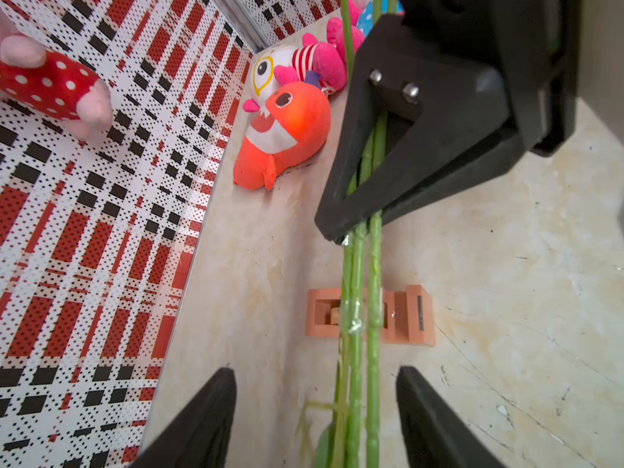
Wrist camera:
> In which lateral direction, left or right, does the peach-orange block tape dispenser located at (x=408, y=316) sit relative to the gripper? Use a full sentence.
With respect to the fingers, the peach-orange block tape dispenser located at (x=408, y=316) is located on the right.
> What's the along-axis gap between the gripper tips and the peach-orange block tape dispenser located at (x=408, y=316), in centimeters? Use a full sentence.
Projected onto the approach axis, the distance from the fingertips to the peach-orange block tape dispenser located at (x=408, y=316) comes to 10.0 centimeters.
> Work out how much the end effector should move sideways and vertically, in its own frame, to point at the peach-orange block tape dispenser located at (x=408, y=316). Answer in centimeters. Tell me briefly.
It's 7.6 centimeters to the right and 6.7 centimeters down.
